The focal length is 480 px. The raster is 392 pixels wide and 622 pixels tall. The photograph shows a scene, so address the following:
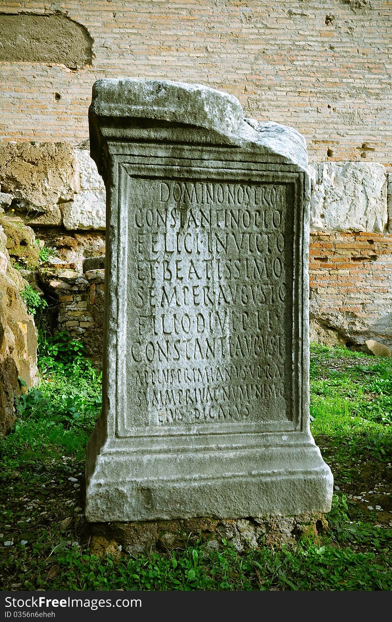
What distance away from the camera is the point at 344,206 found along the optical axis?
7.11 metres

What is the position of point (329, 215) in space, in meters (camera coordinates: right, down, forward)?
(1.99, -1.42, 7.09)

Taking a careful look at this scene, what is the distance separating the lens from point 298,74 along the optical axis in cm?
694

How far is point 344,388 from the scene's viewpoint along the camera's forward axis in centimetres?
468

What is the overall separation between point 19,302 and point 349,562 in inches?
139

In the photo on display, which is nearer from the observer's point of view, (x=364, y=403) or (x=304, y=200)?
(x=304, y=200)

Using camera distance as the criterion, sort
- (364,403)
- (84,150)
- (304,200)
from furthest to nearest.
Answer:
(84,150)
(364,403)
(304,200)

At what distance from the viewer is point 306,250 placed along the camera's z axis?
2.30m

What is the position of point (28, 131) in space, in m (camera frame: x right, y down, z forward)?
(-2.32, -2.48, 6.59)

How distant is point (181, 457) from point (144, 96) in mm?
1597

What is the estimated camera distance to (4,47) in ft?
21.9

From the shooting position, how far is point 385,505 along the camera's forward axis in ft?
8.41

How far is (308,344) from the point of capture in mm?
2316

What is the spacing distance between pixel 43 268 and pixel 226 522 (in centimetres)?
450

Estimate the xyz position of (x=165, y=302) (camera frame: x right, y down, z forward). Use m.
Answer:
(-0.14, -0.04, 2.21)

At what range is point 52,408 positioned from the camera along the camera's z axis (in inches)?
149

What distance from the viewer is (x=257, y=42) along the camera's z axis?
689 centimetres

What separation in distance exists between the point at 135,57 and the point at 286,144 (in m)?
5.38

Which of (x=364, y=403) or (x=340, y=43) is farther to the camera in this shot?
(x=340, y=43)

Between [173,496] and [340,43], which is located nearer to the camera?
[173,496]

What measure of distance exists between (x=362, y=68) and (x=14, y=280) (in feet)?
19.0

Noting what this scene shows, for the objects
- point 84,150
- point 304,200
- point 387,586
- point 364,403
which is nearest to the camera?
point 387,586

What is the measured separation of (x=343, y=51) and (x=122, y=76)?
10.7 feet
